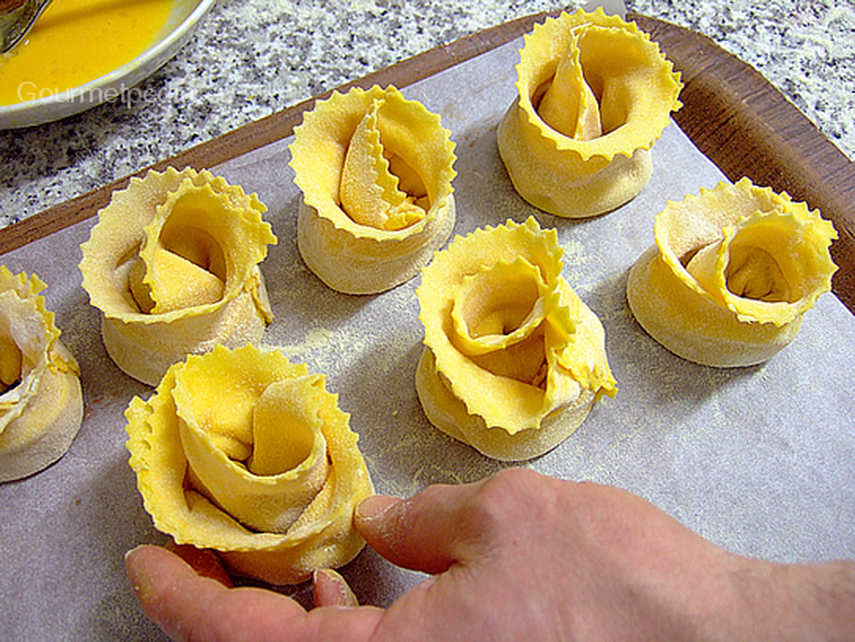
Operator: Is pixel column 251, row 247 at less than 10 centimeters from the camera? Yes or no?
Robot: No
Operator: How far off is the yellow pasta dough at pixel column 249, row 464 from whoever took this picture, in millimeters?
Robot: 292 millimeters.
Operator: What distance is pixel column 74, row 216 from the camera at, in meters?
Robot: Estimated at 0.342 meters.
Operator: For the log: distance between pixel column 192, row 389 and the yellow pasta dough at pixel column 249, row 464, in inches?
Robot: Roughly 1.1 inches in a straight line.
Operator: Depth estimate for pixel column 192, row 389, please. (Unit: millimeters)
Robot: Around 283 millimeters.
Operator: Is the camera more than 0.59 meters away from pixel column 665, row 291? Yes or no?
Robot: No
